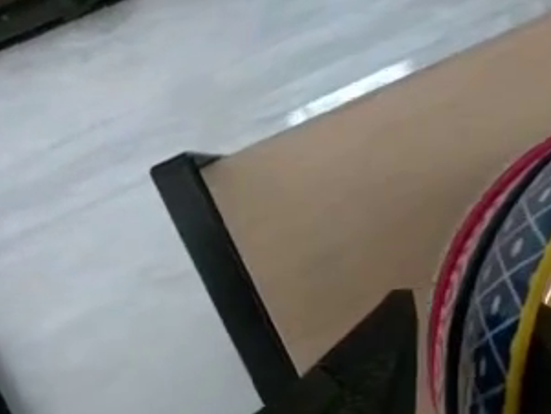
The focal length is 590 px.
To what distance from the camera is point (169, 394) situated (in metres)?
0.369

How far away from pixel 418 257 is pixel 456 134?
0.139 ft

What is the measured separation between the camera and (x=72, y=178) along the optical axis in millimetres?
367

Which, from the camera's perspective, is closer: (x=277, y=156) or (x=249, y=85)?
(x=277, y=156)

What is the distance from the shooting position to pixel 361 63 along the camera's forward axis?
33.5 cm

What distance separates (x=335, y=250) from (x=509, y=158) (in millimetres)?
65

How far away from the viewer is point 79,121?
1.193 ft

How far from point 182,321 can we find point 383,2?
217mm

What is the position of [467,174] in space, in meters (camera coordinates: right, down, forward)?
(0.063, -0.011, 0.187)

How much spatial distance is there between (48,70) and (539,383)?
1.133 ft

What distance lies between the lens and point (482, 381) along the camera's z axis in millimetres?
84

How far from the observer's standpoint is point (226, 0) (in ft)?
1.130

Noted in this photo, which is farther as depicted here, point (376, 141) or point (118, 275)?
point (118, 275)

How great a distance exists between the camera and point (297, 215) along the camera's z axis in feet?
0.640

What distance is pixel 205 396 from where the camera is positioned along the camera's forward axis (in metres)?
0.366

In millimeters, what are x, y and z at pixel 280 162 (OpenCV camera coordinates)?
(2, -14, 195)

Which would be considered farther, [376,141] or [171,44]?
[171,44]

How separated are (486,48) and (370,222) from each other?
6.9 cm

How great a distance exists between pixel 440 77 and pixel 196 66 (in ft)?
0.631

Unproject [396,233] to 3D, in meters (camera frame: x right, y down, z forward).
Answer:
(0.040, 0.009, 0.192)

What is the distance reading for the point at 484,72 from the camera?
185 mm
